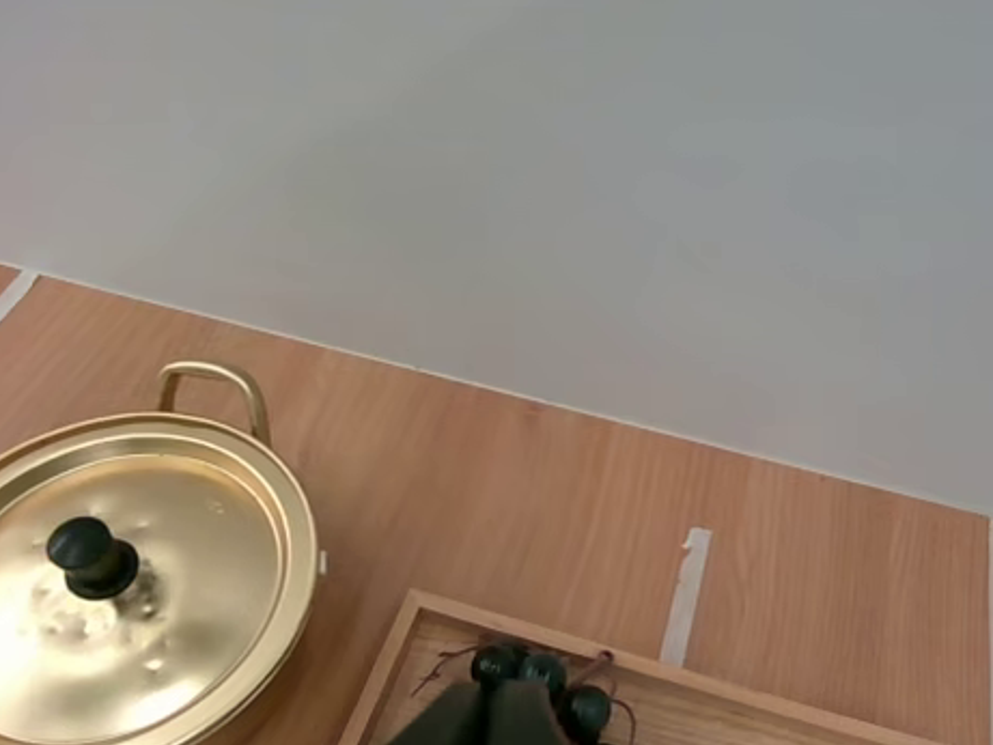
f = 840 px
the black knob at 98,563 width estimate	3.3 cm
